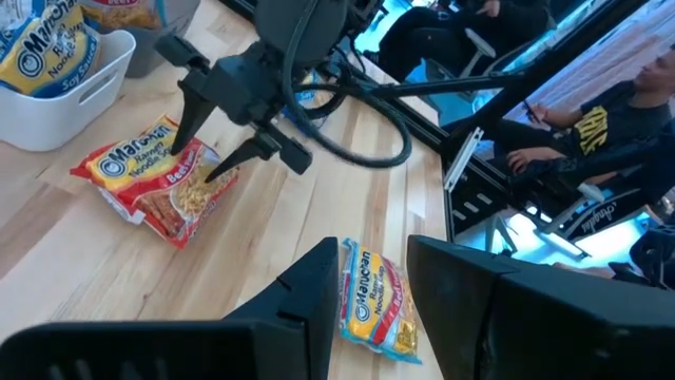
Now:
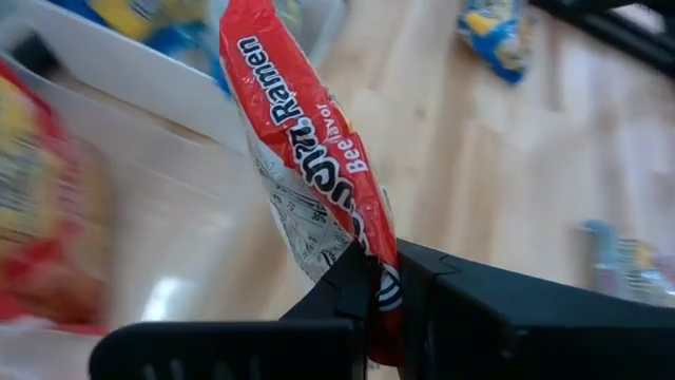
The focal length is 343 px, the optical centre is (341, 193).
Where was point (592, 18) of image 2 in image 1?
[385, 103]
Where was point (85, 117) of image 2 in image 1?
out of view
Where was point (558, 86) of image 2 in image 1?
[351, 144]
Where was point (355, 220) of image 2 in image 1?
moved
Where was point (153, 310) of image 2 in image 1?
out of view
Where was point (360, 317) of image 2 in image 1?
on the gripper
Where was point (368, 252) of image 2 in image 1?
on the gripper
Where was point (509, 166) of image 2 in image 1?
[291, 194]
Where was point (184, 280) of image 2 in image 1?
out of view
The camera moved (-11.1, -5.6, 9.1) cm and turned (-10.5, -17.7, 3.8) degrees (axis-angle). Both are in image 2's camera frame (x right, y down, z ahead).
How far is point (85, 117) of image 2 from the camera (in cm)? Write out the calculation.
Match in image 1: out of view, so can't triangulate
Estimated depth ≈ 26.0 cm
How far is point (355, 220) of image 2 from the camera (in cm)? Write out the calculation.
Match in image 1: it moved, so can't triangulate
Estimated depth ≈ 9.2 cm
